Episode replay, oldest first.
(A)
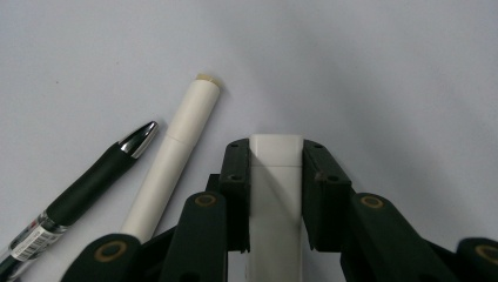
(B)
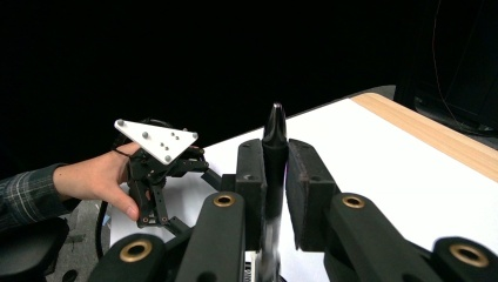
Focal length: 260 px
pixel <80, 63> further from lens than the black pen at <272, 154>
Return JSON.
{"value": true}

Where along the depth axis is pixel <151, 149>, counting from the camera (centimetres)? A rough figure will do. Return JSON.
{"value_cm": 28}

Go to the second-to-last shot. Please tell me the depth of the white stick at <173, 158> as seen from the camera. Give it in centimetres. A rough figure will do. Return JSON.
{"value_cm": 10}

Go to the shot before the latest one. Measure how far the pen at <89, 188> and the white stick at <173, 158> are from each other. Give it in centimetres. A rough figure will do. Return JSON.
{"value_cm": 4}

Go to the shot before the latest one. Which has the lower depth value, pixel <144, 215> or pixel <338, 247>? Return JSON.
{"value": "pixel <338, 247>"}

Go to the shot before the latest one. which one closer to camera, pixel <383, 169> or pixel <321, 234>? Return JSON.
{"value": "pixel <321, 234>"}

